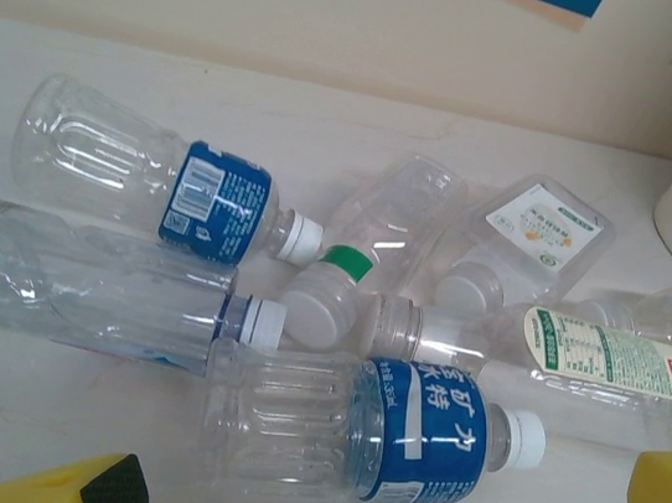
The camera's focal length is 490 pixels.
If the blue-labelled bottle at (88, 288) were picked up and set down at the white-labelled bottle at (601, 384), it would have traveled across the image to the right.
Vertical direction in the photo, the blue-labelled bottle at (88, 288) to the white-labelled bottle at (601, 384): down.
